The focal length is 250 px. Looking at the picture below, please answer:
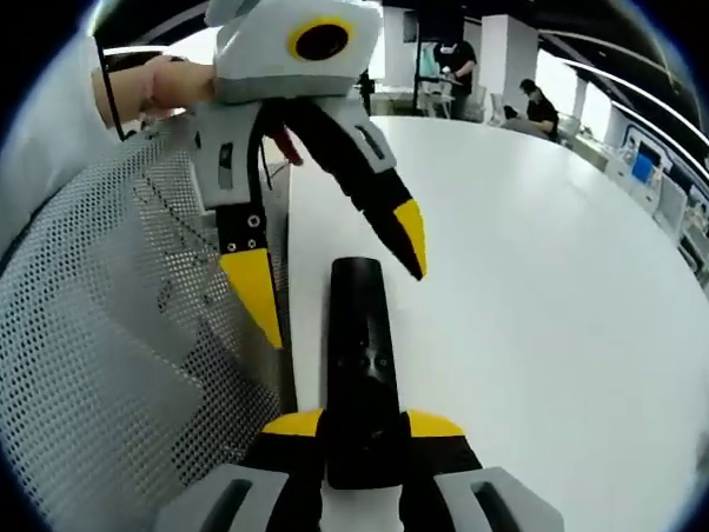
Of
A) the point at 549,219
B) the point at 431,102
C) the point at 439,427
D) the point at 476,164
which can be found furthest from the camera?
the point at 431,102

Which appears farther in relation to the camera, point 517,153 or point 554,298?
point 517,153

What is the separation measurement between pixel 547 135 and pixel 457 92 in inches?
36.09

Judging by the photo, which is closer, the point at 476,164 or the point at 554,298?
the point at 554,298

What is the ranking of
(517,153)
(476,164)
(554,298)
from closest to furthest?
(554,298) < (476,164) < (517,153)

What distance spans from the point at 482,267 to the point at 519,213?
0.456 ft

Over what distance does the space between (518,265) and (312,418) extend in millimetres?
210

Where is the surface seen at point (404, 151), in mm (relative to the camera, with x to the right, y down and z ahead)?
(86, -205, 402)

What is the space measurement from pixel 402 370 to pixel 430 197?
0.211m

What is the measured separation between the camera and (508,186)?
0.315 meters

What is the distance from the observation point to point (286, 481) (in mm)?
47

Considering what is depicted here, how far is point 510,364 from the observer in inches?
5.11

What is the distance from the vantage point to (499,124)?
2255 mm

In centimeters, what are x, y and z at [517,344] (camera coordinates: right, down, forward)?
(11.4, 5.2, 14.0)

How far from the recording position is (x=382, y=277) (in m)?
0.170

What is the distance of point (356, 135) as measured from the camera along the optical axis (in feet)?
0.401

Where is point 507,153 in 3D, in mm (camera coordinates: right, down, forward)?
(345, -270, 453)

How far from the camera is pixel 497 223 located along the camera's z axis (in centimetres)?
24.1

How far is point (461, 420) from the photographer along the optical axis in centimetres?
10.9

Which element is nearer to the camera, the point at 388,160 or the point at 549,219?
the point at 388,160

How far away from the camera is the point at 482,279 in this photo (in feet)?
0.601

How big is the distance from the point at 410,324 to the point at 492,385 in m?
0.068

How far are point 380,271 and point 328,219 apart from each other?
0.326 ft
